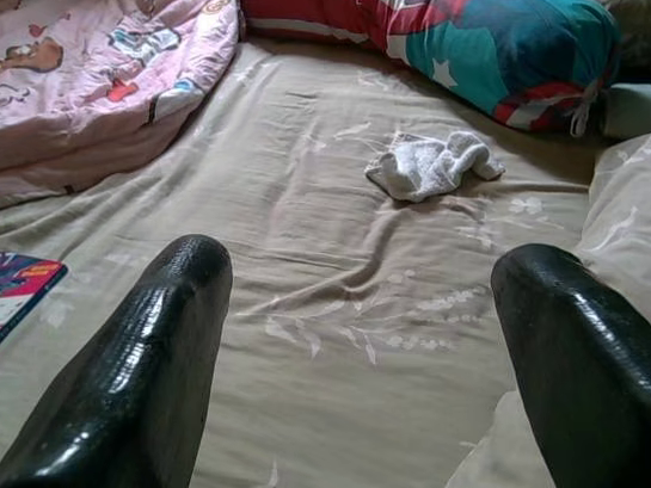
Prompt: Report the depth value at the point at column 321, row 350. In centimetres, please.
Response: 48.8

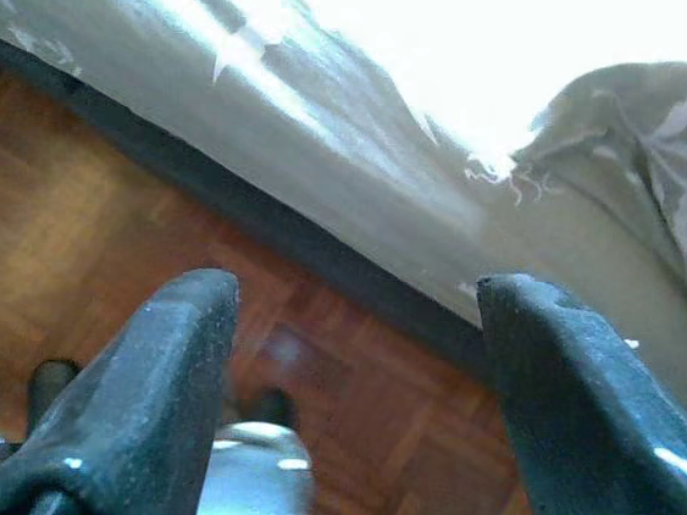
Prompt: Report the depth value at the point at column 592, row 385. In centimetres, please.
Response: 6.3

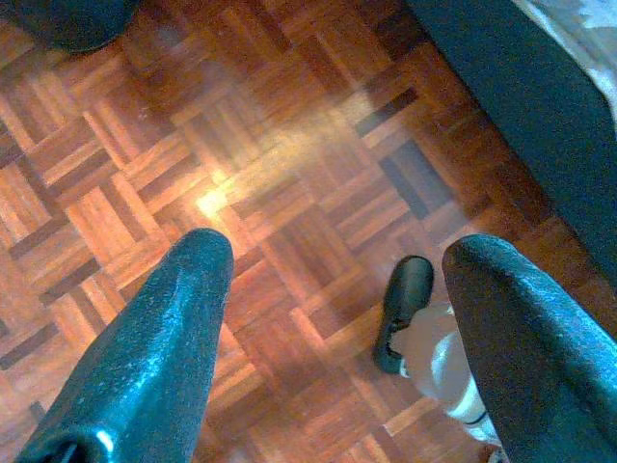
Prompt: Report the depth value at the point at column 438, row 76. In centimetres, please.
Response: 66.2

